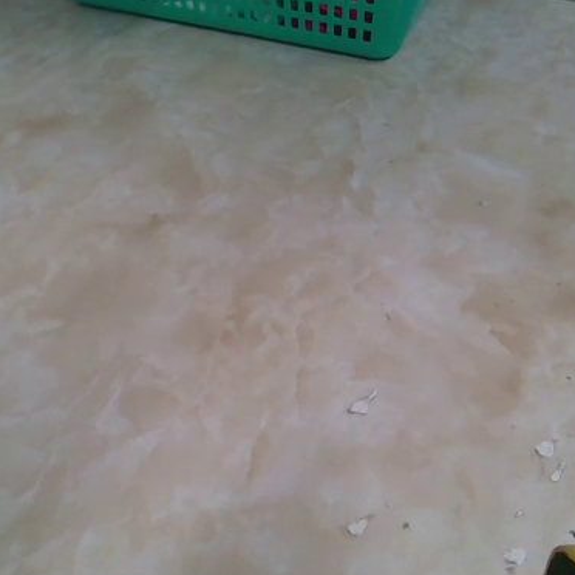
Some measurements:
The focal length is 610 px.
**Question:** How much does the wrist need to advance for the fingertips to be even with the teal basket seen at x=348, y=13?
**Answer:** Approximately 39.3 cm.

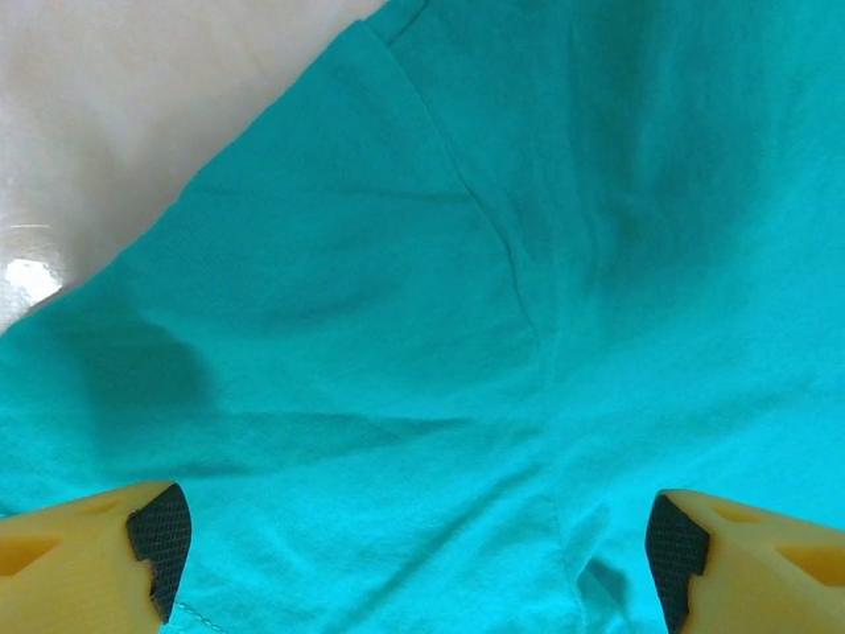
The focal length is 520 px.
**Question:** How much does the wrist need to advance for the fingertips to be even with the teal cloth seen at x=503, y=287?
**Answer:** Approximately 4.1 cm.

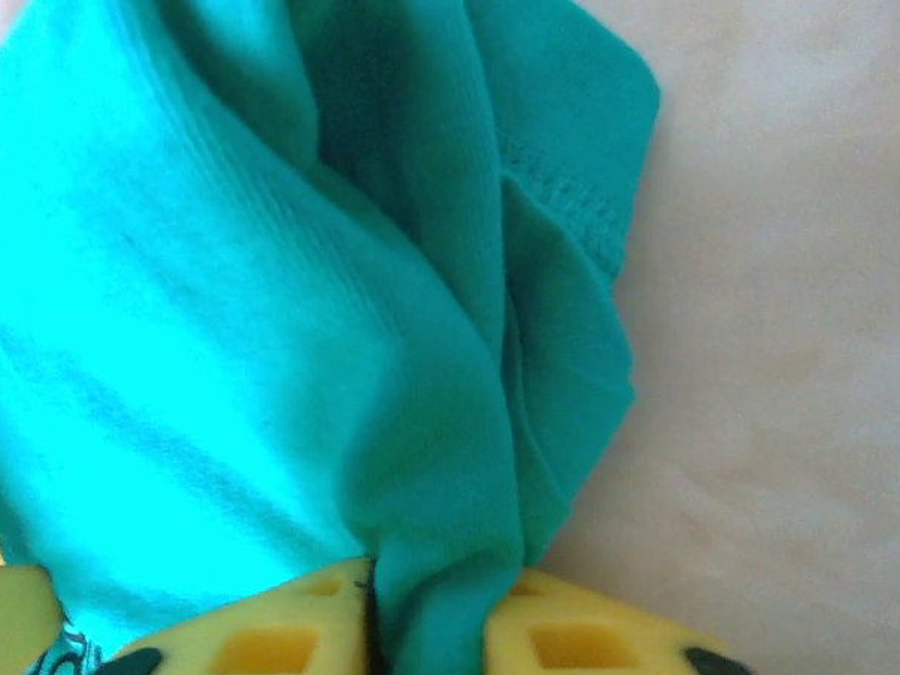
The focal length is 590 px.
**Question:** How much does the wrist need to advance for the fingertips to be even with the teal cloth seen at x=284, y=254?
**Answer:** Approximately 1.1 cm.

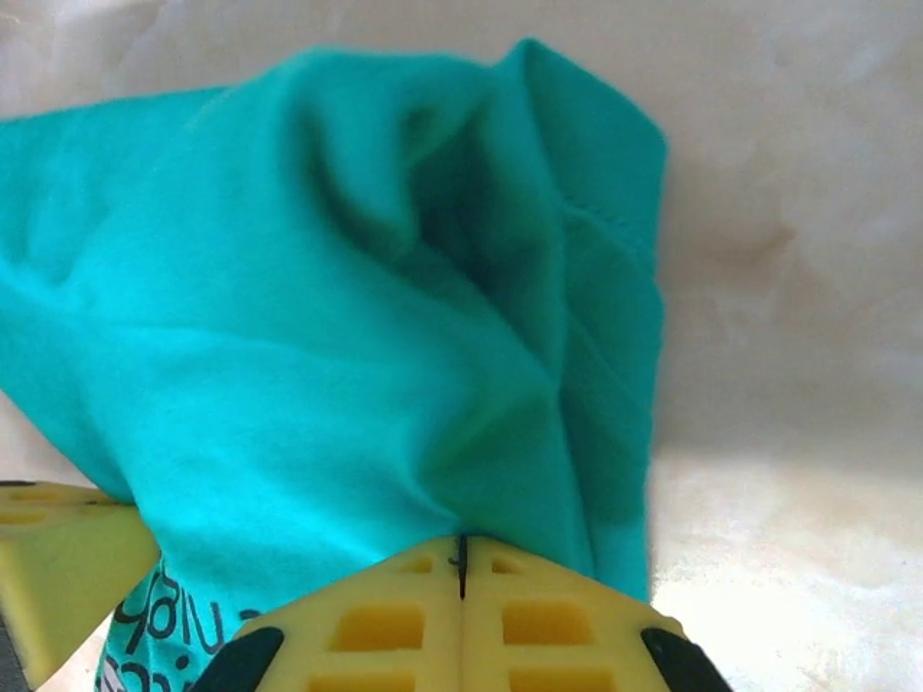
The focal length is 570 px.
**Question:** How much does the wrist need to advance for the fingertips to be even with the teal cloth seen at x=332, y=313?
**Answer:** Approximately 3.8 cm.

